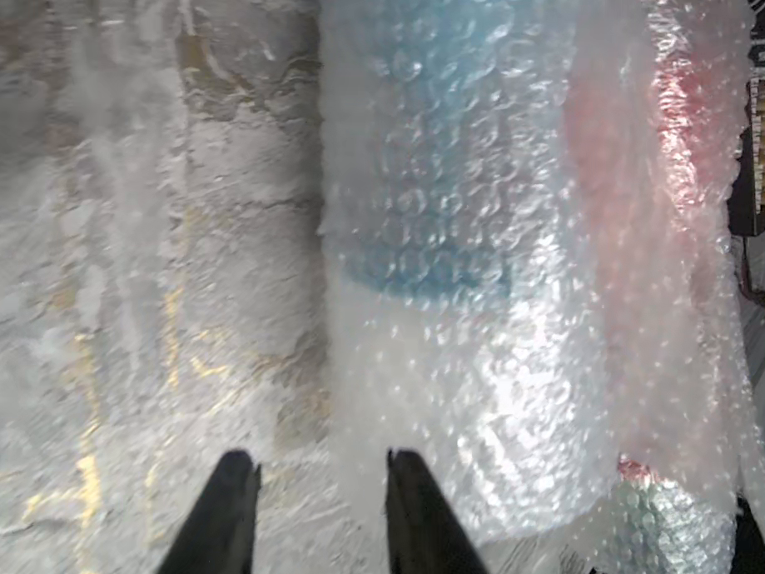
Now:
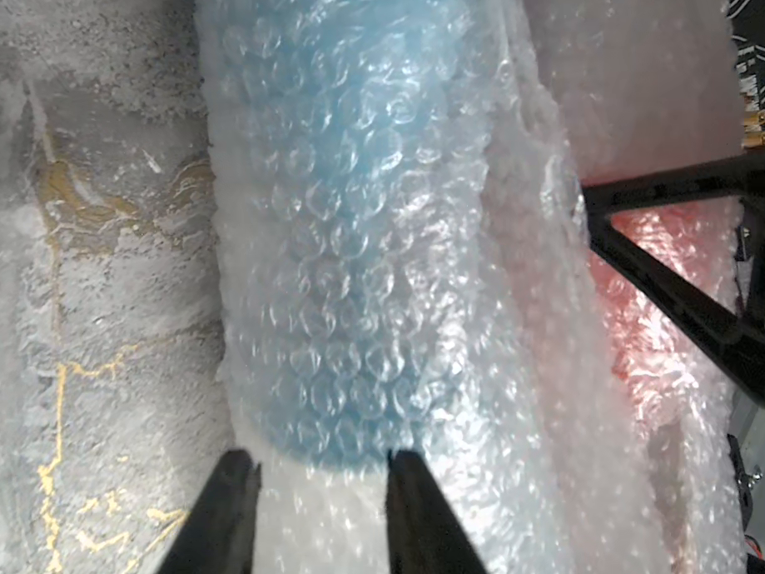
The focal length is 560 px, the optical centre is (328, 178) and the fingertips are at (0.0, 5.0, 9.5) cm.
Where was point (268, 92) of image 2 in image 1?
out of view
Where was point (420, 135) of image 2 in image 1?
[528, 11]
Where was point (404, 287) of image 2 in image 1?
[506, 136]
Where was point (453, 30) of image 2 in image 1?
out of view
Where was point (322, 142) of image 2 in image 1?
[445, 12]
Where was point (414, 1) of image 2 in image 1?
out of view
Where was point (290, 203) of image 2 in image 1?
[410, 65]
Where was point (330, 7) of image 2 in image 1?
out of view
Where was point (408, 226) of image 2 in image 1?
[513, 86]
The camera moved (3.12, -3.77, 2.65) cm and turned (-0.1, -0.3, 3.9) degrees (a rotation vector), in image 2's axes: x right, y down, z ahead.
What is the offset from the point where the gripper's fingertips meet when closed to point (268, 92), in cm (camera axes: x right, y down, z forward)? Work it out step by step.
Same point in image 1: out of view, so can't triangulate
Depth ≈ 13.5 cm
Right of the camera ≈ -1.5 cm
Down from the camera ≈ -1.9 cm
Offset = (right, down, depth) - fingertips = (-1.5, -1.9, 13.5) - (0.0, 5.0, 9.5) = (-1.5, -6.9, 4.0) cm
If I closed now, would that point be between the fingertips? no
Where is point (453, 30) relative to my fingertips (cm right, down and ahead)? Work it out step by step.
Same point in image 1: out of view, so can't triangulate
Depth ≈ 13.7 cm
Right of the camera ≈ 3.1 cm
Down from the camera ≈ -3.4 cm
Offset = (right, down, depth) - fingertips = (3.1, -3.4, 13.7) - (0.0, 5.0, 9.5) = (3.1, -8.4, 4.2) cm
If I closed now, would that point be between the fingertips? no
